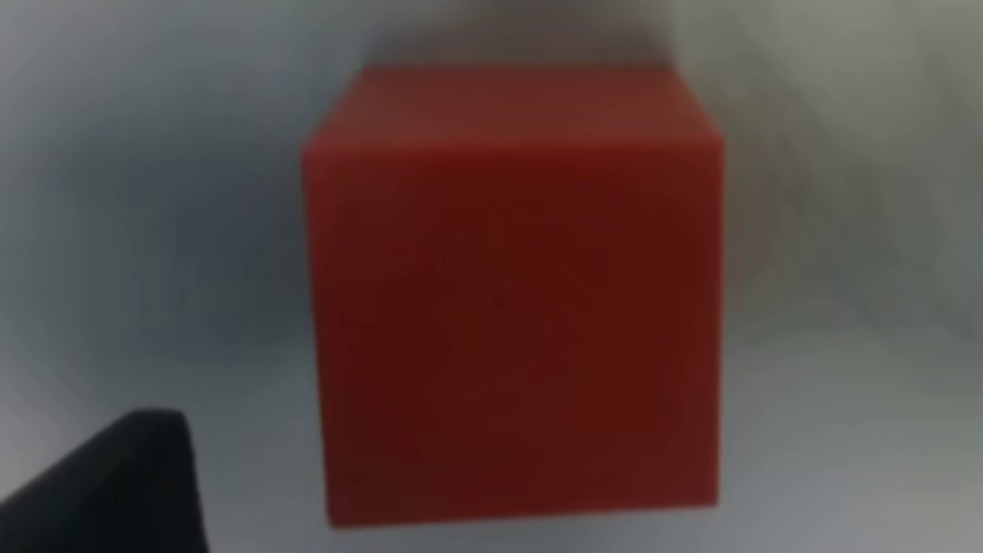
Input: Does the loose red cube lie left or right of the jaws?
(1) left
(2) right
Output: 1
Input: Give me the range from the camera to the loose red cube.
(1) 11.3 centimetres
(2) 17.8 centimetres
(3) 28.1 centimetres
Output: 1
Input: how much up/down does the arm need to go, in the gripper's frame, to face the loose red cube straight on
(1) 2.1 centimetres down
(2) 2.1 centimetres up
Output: 2
